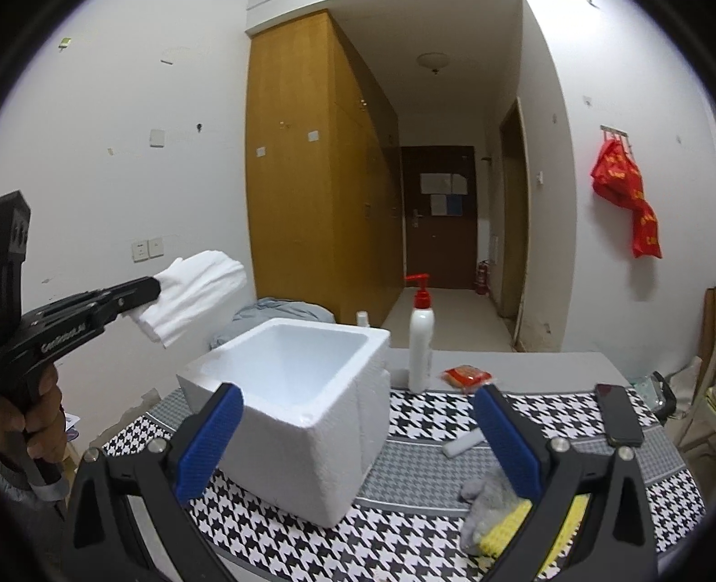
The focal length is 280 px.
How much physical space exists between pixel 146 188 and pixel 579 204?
6.575ft

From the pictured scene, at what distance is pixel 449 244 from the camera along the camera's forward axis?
3763 millimetres

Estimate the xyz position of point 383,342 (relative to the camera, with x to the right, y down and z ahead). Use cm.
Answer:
(2.8, 5.5, 29.7)

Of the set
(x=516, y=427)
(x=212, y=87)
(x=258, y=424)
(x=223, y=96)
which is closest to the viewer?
(x=516, y=427)

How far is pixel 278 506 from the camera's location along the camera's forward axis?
22.9 cm

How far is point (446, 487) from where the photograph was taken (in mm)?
254

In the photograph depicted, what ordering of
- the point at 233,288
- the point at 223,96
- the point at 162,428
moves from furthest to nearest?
the point at 223,96, the point at 162,428, the point at 233,288

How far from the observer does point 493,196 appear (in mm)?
3027

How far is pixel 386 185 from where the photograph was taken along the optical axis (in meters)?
2.788

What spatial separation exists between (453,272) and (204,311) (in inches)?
155.38

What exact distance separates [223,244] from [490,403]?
1.623 m

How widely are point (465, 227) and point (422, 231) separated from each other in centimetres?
62.4

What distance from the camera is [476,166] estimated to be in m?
3.341

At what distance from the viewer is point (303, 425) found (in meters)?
0.168

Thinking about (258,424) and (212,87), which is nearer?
(258,424)

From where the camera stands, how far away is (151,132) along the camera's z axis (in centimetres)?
85.9

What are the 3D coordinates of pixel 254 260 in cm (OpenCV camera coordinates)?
(-67.1, -20.5, 171.7)

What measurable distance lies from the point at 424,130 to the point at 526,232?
2.259m

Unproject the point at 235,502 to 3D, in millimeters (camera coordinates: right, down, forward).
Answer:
(-146, 248, 234)

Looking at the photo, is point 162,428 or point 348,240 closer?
point 162,428

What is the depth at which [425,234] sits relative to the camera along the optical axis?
3.833 meters

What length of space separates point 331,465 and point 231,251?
1.565 meters
